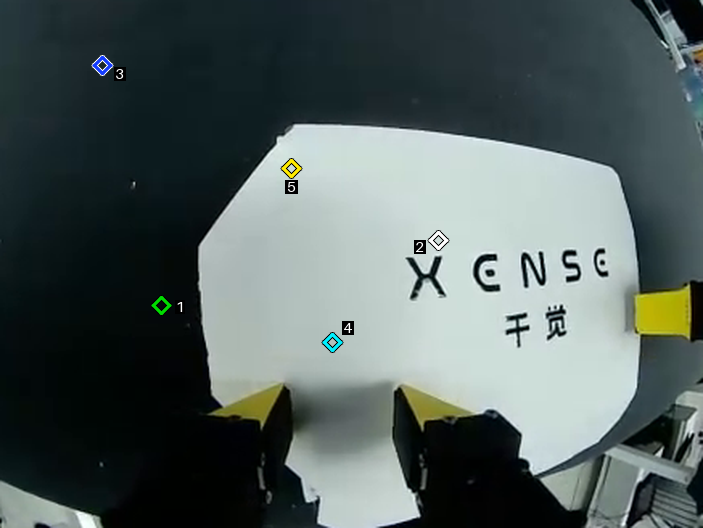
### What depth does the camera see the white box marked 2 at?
16.3 cm.

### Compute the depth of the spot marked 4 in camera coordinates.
14.8 cm.

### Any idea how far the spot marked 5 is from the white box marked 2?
7.9 cm.

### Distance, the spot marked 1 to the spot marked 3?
15.0 cm.

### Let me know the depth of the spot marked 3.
13.4 cm.

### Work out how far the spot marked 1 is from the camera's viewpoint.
13.6 cm.

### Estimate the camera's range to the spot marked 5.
15.3 cm.

